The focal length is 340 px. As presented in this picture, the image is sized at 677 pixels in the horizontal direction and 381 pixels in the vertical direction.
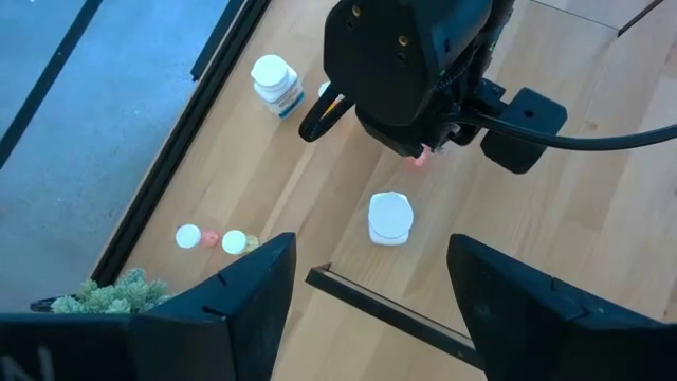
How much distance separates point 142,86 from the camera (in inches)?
55.80

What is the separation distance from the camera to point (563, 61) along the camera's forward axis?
0.41m

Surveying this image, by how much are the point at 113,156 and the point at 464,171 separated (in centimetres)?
145.3

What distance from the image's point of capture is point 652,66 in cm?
44.4

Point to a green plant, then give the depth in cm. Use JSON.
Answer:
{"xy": [111, 291], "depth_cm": 34.0}

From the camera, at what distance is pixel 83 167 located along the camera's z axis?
1.38 meters

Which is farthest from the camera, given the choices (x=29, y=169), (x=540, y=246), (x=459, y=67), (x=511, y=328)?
(x=29, y=169)

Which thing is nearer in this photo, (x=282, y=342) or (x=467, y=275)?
(x=467, y=275)

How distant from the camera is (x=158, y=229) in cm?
45.5

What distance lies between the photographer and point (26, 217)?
137.0 centimetres

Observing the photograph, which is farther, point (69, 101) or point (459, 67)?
point (69, 101)

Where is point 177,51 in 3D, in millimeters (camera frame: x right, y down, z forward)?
(-692, -601, 1430)

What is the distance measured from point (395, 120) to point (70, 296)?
1.129 feet

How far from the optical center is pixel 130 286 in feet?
1.10

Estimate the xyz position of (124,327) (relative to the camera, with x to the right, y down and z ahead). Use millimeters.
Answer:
(-23, 14, 37)

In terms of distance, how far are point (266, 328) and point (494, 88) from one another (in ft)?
0.85

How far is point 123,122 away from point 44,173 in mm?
387

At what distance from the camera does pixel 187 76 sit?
1402 millimetres
